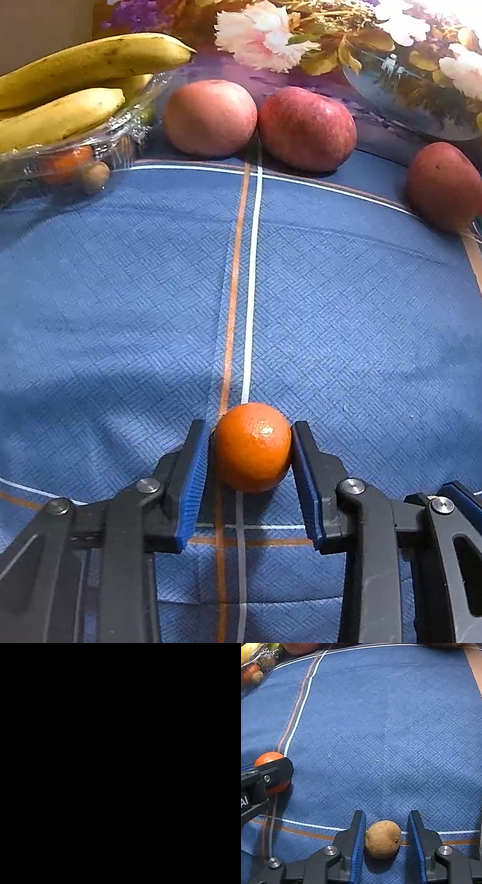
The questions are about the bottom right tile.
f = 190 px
Estimate depth: the small brown round fruit @ <383, 839>.
A) 4.3 inches
B) 8.2 inches
C) 15.5 inches
A
I need to know which is nearer the camera, the spot at <257, 658> or the spot at <448, 659>.
A) the spot at <257, 658>
B) the spot at <448, 659>
B
camera distance: the spot at <321, 721> less than the spot at <372, 809>?
A) No
B) Yes
A
How much distance separates the camera from the spot at <414, 646>?
A) 7.8 inches
B) 4.3 inches
C) 13.9 inches
A
Next: depth of the spot at <304, 749> minus depth of the spot at <400, 767>.
A) 4.8 inches
B) 9.2 inches
C) 1.3 inches
D) 2.5 inches
C
Distance of the small brown round fruit @ <383, 839> relative to the spot at <257, 658>?
A) 7.4 inches
B) 11.2 inches
B
